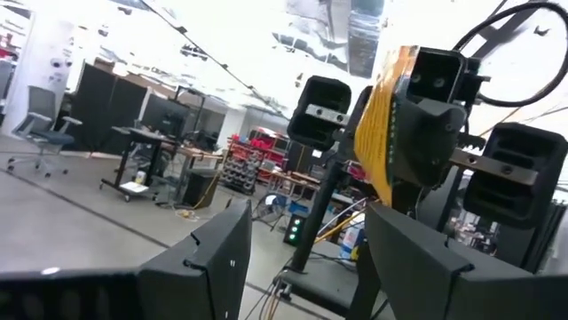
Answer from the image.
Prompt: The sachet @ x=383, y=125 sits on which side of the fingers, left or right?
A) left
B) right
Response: B

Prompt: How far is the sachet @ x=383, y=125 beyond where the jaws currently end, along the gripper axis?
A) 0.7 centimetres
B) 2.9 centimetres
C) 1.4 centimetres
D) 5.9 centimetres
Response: B

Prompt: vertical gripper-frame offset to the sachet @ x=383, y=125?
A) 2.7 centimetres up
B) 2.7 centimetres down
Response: A

